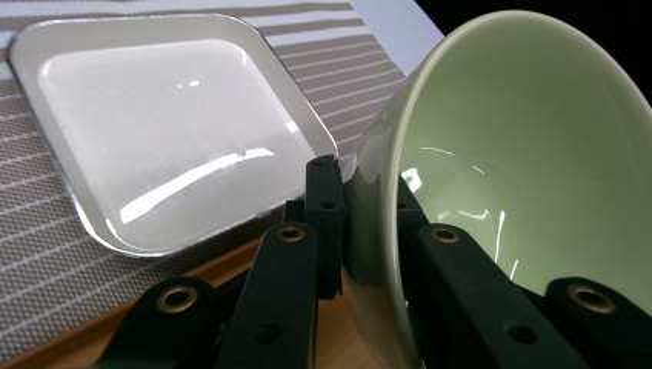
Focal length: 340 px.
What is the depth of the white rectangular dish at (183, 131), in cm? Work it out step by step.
Actual size ≈ 15.1 cm
Opposite edges: (57, 161), (278, 60)
Size in pixels = √((278 − 57)² + (161 − 60)²) = 243 px
Depth = focal length × actual size / size in pixels = 340 × 15.1 / 243 = 21.1 cm
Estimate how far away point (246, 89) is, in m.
0.24
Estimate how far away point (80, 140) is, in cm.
17.6
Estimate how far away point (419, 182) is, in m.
0.13
